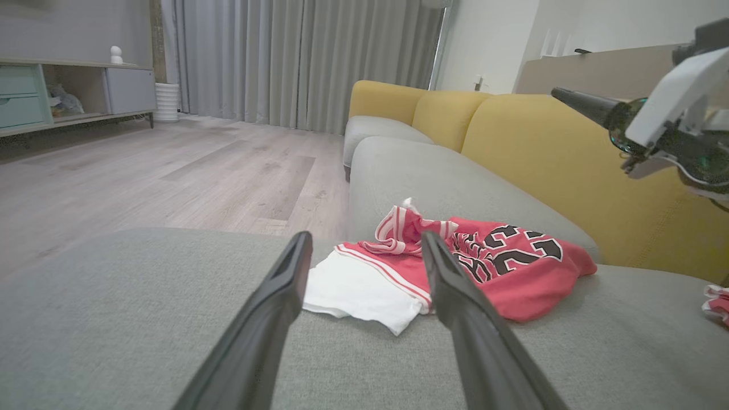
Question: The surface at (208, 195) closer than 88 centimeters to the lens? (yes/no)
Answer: no

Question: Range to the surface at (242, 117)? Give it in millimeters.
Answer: approximately 3342 millimeters

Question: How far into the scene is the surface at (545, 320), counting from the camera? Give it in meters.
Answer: approximately 0.279 meters

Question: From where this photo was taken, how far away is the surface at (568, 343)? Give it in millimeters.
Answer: approximately 254 millimeters

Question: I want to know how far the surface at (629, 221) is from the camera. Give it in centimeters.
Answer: approximately 62.3 centimeters

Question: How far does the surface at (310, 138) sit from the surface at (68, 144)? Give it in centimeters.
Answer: approximately 188.4 centimeters

